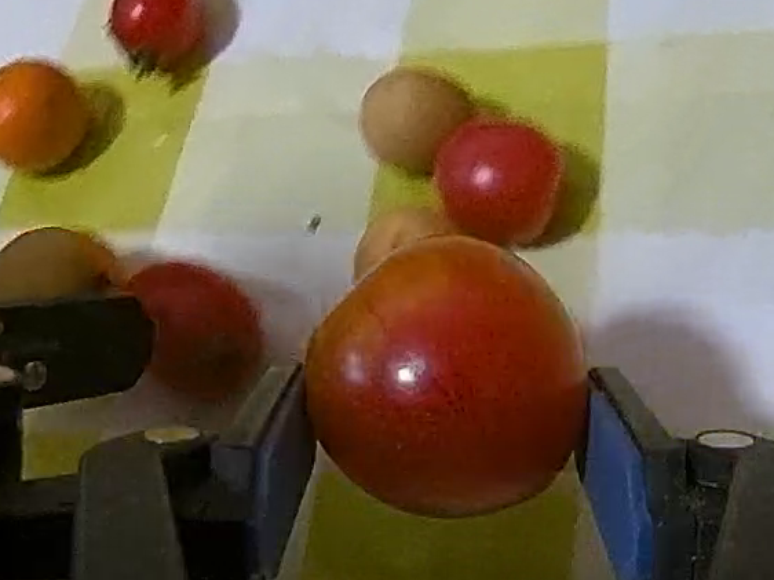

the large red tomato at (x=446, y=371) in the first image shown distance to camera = 4.9 inches
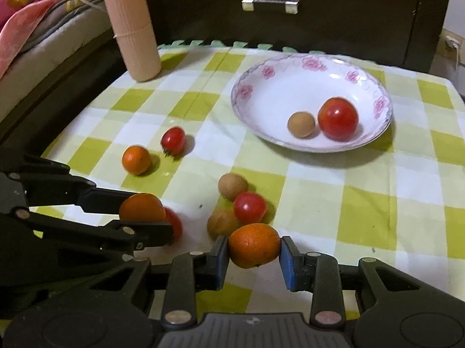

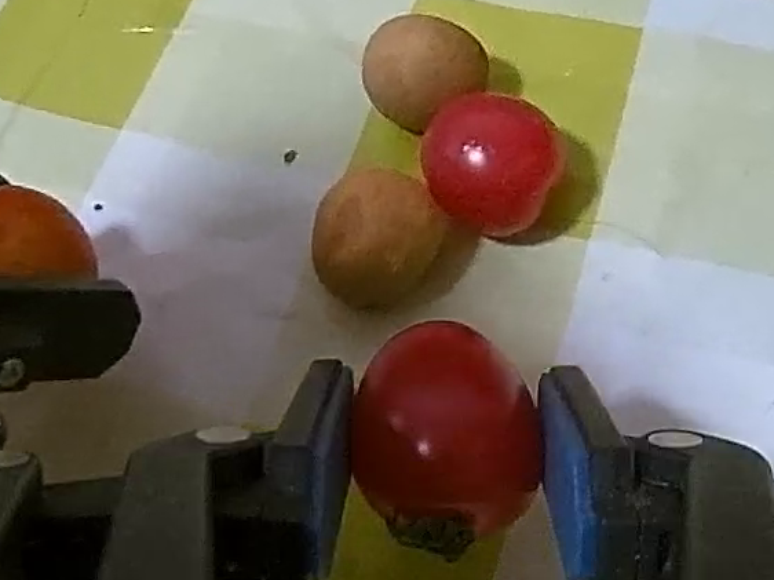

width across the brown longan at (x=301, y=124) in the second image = 1.2 inches
